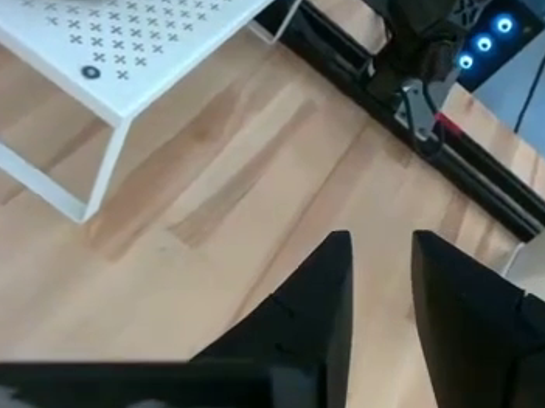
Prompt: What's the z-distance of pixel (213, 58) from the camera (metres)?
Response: Roughly 0.54 metres.

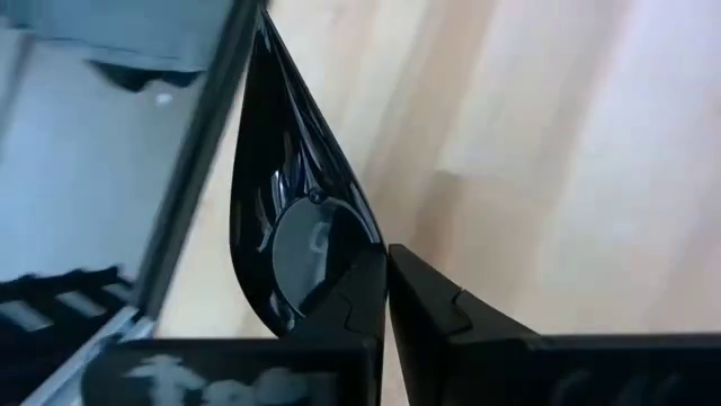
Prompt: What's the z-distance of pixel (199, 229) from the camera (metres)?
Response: Roughly 0.17 metres.

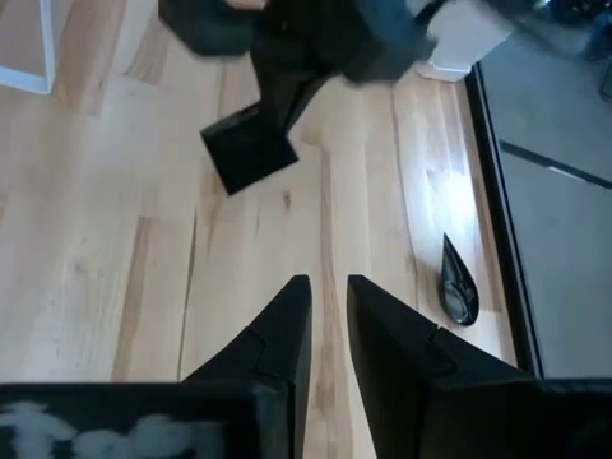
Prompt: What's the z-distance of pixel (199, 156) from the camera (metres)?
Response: Roughly 0.37 metres.

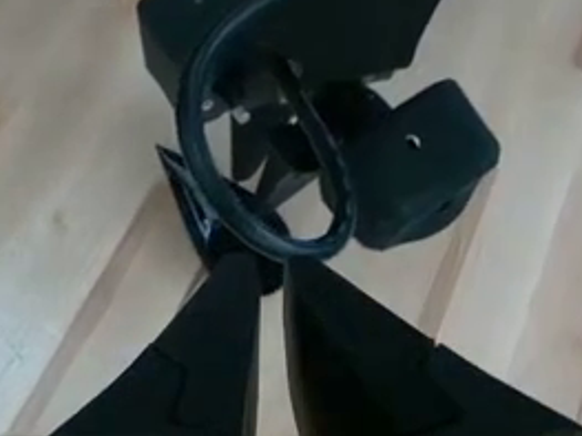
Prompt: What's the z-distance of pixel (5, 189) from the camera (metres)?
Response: Roughly 0.37 metres.

